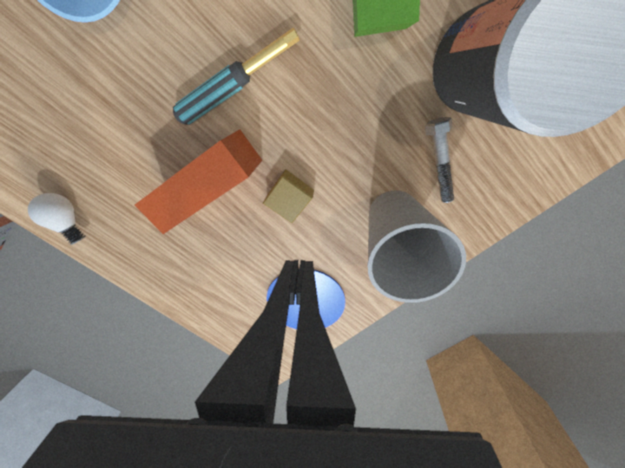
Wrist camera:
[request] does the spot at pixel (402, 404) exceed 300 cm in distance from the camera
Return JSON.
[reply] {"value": false}
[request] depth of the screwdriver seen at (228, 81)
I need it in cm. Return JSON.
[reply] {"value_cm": 23.0}
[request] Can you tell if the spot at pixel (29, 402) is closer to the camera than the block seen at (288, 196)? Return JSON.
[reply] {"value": false}
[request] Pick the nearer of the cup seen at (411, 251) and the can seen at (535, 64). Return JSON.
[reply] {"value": "can"}
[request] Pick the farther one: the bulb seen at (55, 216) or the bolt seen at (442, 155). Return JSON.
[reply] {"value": "bulb"}
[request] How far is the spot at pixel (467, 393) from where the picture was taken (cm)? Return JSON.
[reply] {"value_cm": 111.6}
